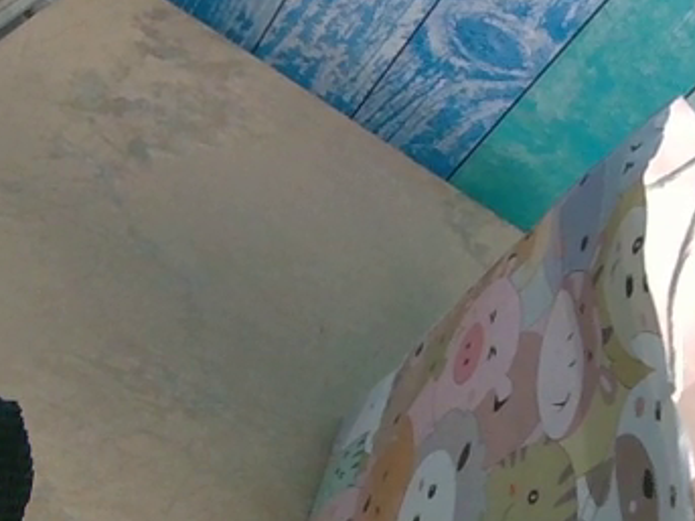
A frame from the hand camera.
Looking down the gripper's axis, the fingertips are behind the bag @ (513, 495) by 3.6 in.
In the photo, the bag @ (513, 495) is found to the right of the gripper.
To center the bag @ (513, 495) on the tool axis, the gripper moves 1.3 in right and 4.7 in down.
